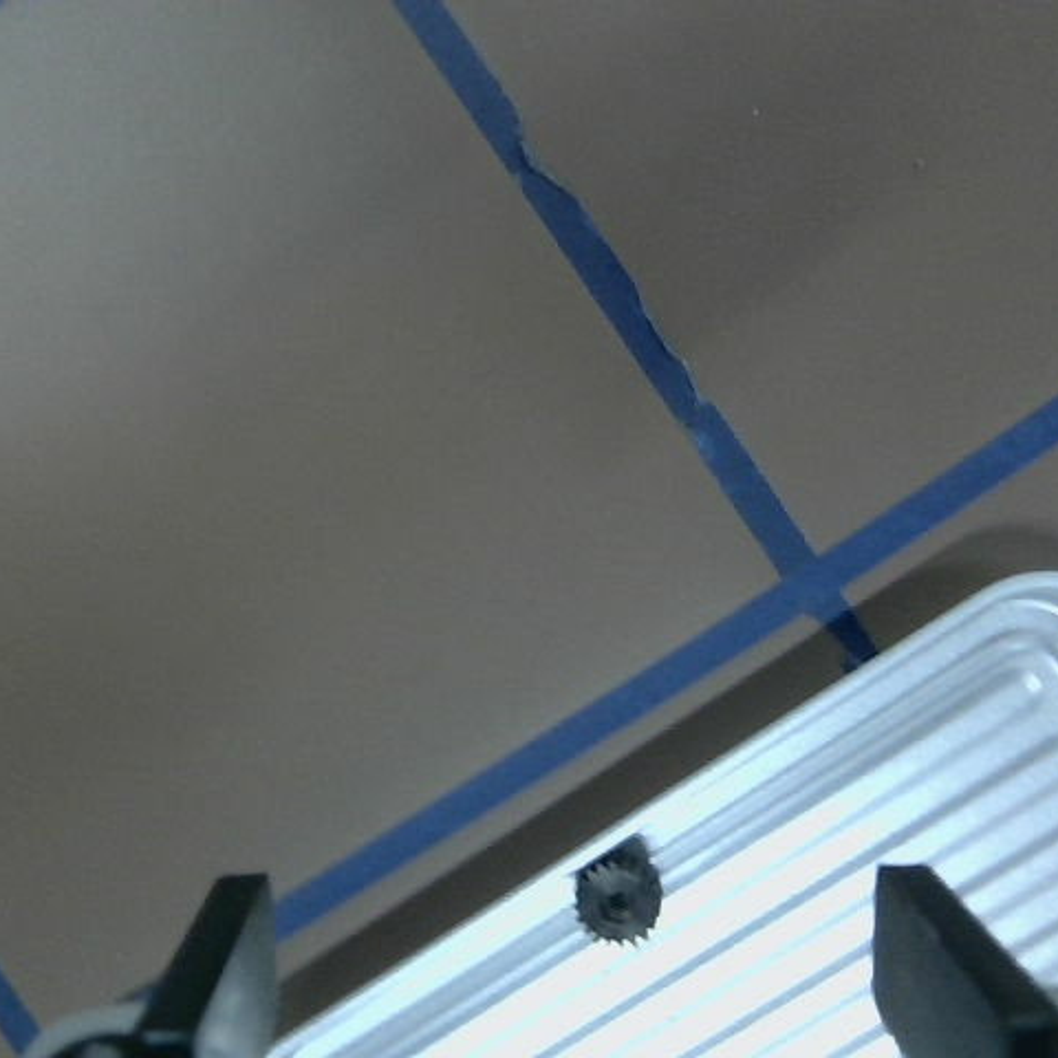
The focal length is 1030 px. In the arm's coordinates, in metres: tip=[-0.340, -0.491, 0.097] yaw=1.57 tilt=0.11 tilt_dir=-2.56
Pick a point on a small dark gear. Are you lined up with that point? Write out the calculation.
Small dark gear: at (616, 887)
Spot straight below the gripper: (563, 747)
Gap right in the image ≈ 0.011 m
Gap up in the image ≈ -0.031 m
Image right, in the arm's axes = (cos(yaw), sin(yaw)) = (cos(1.57), sin(1.57)) = (0.001, 1.000)
Image up, in the arm's axes = (-sin(yaw), cos(yaw)) = (-1.000, 0.001)
Move = gap right × image right + gap up × image up = 0.011 × (0.001, 1.000) + (-0.031) × (-1.000, 0.001) = (0.031, 0.011) m
Goal = tip + move = (-0.340, -0.491) + (0.031, 0.011) = (-0.309, -0.480) m
Length of the move = √(0.031² + 0.011²) = 0.033 m
Lined up (within 0.02 m)? 0.033 ≥ 0.02, so no
